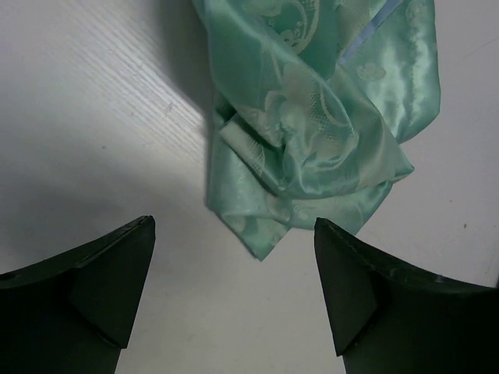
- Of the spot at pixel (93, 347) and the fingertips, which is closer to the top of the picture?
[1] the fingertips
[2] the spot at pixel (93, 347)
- 1
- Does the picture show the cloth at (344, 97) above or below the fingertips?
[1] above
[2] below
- 1
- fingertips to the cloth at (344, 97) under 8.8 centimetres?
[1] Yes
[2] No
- 2
